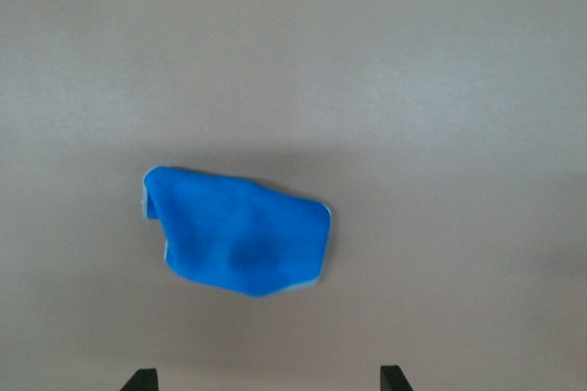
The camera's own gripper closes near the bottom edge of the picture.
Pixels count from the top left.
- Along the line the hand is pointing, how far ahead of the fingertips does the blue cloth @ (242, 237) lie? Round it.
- 11 inches
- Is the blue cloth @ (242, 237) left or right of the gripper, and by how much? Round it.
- Left 2 inches
